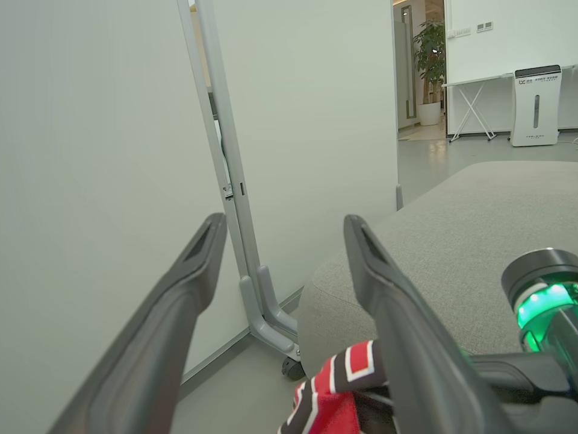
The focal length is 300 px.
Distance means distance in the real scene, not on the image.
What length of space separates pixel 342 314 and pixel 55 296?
525mm

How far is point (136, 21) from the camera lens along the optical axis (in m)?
0.557

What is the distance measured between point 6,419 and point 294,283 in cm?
75.4

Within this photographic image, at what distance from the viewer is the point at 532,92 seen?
2.643 m

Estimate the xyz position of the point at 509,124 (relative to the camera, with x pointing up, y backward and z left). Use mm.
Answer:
(1015, -3235, -2424)

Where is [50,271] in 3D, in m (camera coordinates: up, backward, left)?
(-0.100, -0.507, 0.432)

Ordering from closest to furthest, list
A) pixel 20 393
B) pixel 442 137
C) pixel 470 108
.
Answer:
pixel 20 393, pixel 470 108, pixel 442 137

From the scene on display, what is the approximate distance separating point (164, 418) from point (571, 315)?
16.7cm

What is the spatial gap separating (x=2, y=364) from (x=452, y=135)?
4.317 metres

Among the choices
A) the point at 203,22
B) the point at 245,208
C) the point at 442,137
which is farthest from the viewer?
the point at 442,137

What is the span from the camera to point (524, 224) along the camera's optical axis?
0.608 m

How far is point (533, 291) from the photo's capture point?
15.2 centimetres

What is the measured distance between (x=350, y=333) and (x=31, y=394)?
0.589 m

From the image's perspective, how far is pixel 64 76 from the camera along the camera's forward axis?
1.588 feet

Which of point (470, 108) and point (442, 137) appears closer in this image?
point (470, 108)

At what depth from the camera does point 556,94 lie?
256.5 cm

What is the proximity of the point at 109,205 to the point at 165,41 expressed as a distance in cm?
36.9

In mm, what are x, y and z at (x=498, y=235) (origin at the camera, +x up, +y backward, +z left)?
(-36, -582, -408)

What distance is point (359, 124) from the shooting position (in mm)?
1176

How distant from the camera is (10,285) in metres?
0.466

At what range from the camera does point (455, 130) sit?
366.0cm

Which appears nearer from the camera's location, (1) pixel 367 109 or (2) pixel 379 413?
(2) pixel 379 413
